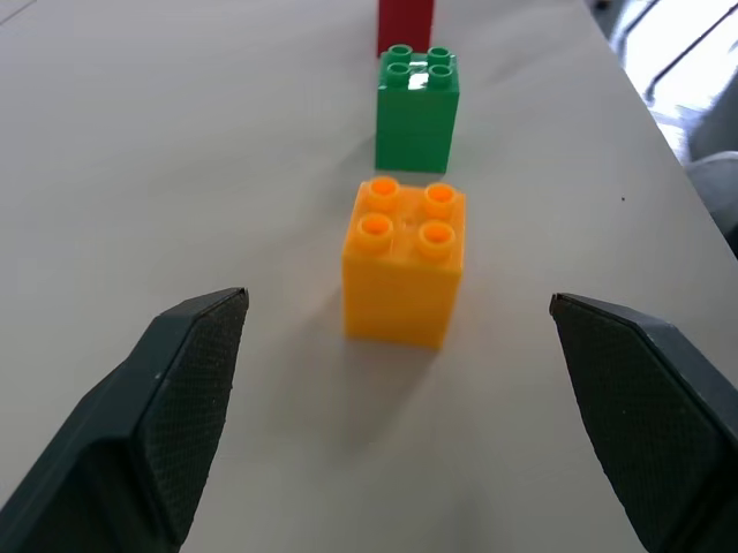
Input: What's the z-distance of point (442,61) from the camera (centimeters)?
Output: 20.9 cm
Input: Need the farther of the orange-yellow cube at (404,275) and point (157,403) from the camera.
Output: the orange-yellow cube at (404,275)
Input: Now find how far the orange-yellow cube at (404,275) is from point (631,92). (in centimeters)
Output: 23.6 cm
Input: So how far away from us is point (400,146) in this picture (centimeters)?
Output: 22.3 cm
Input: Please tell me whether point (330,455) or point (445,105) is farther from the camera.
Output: point (445,105)
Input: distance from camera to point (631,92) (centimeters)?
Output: 27.7 cm
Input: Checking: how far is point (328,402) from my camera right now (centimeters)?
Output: 14.9 cm
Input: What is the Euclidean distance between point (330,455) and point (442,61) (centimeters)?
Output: 17.7 cm
